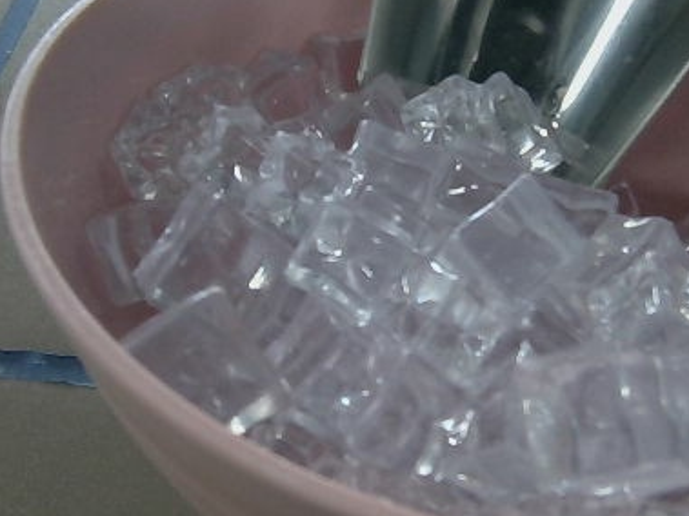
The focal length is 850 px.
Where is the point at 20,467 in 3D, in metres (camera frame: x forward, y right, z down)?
(0.229, -0.087, 0.057)

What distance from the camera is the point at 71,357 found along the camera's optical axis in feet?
0.82

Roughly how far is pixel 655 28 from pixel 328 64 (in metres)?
0.09

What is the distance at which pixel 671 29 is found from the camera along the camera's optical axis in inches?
8.22

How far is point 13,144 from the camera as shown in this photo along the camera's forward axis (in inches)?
6.30

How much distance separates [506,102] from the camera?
21.9 centimetres

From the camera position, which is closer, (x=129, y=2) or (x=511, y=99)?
(x=129, y=2)

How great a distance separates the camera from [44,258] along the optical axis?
141 millimetres

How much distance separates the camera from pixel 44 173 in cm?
17.4

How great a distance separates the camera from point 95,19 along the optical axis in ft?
0.62

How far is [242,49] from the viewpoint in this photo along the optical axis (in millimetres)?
225

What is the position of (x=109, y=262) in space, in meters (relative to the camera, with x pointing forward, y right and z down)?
(0.186, -0.051, 0.001)

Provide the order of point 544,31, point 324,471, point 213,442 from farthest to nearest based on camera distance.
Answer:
point 544,31 → point 324,471 → point 213,442

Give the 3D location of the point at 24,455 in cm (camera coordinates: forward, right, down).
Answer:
(23.2, -8.7, 5.4)

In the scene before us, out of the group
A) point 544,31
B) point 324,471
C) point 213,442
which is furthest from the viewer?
point 544,31

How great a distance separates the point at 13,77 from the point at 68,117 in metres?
0.16

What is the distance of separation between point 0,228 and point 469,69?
16.0 cm

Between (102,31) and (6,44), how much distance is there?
0.17 metres

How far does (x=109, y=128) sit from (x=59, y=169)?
2.2 cm

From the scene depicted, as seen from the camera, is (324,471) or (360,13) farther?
(360,13)

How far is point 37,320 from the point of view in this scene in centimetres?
25.9

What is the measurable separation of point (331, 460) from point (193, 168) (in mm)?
78

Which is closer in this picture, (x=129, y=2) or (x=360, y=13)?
(x=129, y=2)
